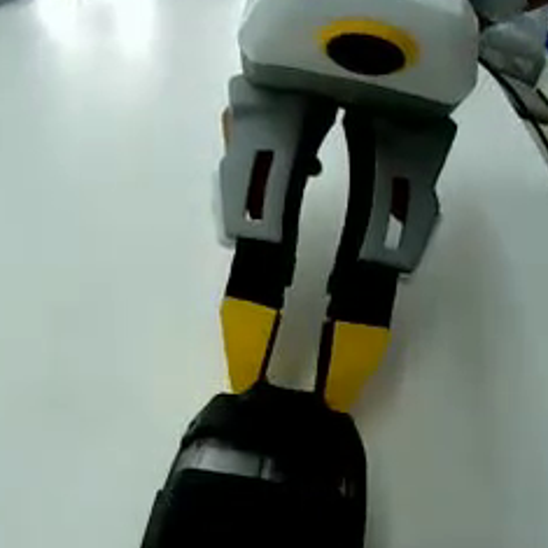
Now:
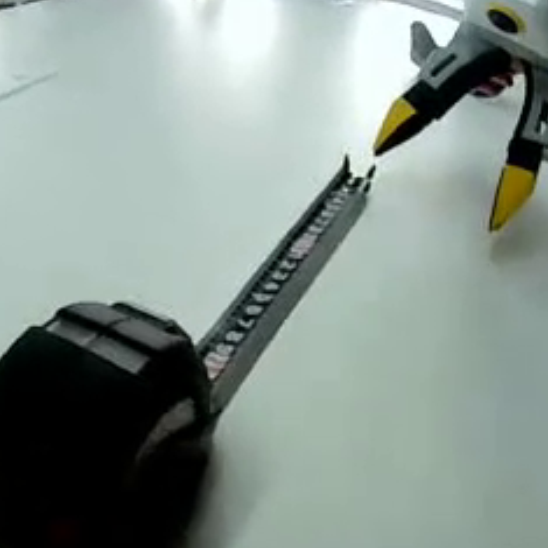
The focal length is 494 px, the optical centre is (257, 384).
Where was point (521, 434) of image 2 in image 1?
out of view
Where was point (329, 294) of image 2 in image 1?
hidden
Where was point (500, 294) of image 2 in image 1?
[503, 241]
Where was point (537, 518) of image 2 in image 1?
out of view
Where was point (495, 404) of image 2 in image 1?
[539, 352]
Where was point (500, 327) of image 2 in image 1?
[515, 274]
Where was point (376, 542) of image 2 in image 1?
[490, 516]
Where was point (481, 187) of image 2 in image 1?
hidden
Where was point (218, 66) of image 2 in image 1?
[137, 64]
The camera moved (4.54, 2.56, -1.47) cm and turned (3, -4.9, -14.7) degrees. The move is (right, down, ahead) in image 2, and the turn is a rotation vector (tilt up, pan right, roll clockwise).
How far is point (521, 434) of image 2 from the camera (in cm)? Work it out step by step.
Same point in image 1: out of view, so can't triangulate
Depth ≈ 22.6 cm
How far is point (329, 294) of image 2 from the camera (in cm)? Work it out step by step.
Same point in image 1: hidden, so can't triangulate
Depth ≈ 26.7 cm
